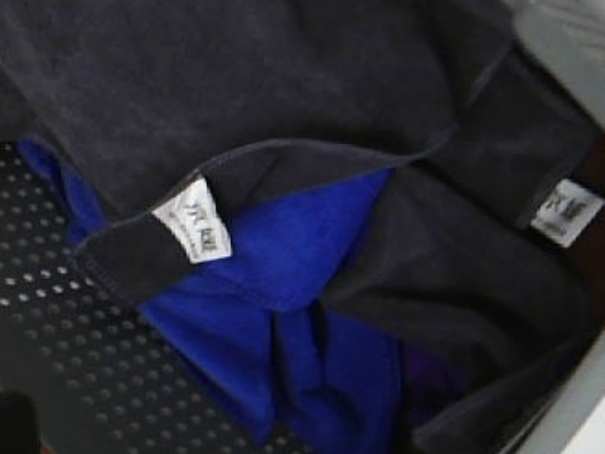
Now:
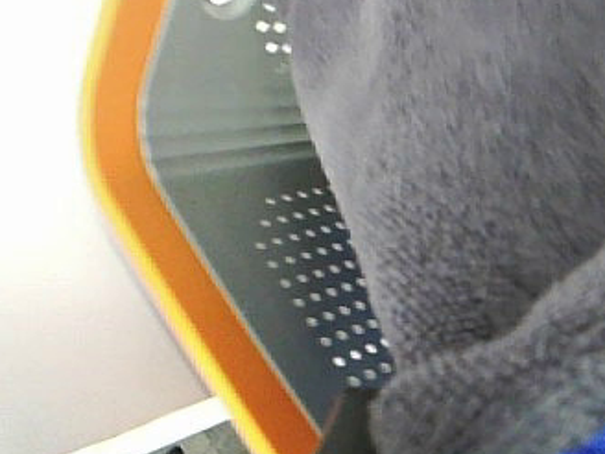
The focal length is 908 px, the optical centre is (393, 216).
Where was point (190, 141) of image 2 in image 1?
out of view
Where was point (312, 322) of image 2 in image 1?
out of view
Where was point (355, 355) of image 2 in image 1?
[2, 266]
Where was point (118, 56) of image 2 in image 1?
out of view
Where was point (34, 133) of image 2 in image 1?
out of view
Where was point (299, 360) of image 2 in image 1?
out of view
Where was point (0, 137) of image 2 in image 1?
out of view
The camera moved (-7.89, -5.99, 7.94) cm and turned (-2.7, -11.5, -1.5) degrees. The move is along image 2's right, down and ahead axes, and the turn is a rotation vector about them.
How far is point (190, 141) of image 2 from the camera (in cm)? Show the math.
In image 1: out of view, so can't triangulate
Depth by eye ≈ 39.9 cm
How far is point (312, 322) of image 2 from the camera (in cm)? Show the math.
In image 1: out of view, so can't triangulate
Depth by eye ≈ 38.3 cm
